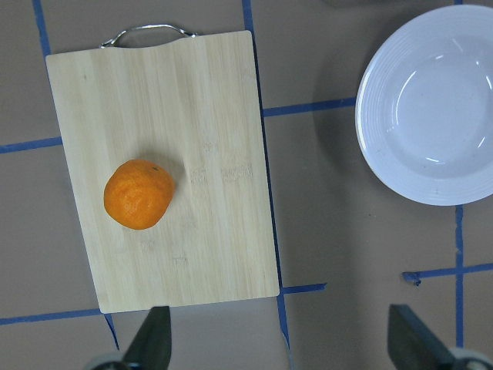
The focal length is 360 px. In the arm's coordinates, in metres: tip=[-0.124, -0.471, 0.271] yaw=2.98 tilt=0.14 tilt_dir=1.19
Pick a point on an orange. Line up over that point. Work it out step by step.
Orange: at (139, 190)
Spot straight below the gripper: (266, 180)
Error right in the image: about -0.129 m
Error up in the image: about 0.003 m
Image right, in the arm's axes = (cos(yaw), sin(yaw)) = (cos(2.98), sin(2.98)) = (-0.987, 0.161)
Image up, in the arm's axes = (-sin(yaw), cos(yaw)) = (-0.161, -0.987)
Move = error right * image right + error up * image up = -0.129 * (-0.987, 0.161) + 0.003 * (-0.161, -0.987) = (0.127, -0.024) m
Target = tip + move = (-0.124, -0.471) + (0.127, -0.024) = (0.003, -0.495) m
Length of the move = sqrt(0.127^2 + (-0.024)^2) = 0.129 m
Lined up already (within 0.02 m)? 0.129 >= 0.02, so no
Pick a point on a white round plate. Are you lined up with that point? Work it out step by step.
White round plate: at (425, 99)
Spot straight below the gripper: (266, 180)
Error right in the image: about 0.178 m
Error up in the image: about 0.090 m
Image right, in the arm's axes = (cos(yaw), sin(yaw)) = (cos(2.98), sin(2.98)) = (-0.987, 0.161)
Image up, in the arm's axes = (-sin(yaw), cos(yaw)) = (-0.161, -0.987)
Move = error right * image right + error up * image up = 0.178 * (-0.987, 0.161) + 0.090 * (-0.161, -0.987) = (-0.190, -0.060) m
Target = tip + move = (-0.124, -0.471) + (-0.190, -0.060) = (-0.314, -0.531) m
Length of the move = sqrt((-0.190)^2 + (-0.060)^2) = 0.199 m
Lined up (within 0.02 m)? 0.199 >= 0.02, so no
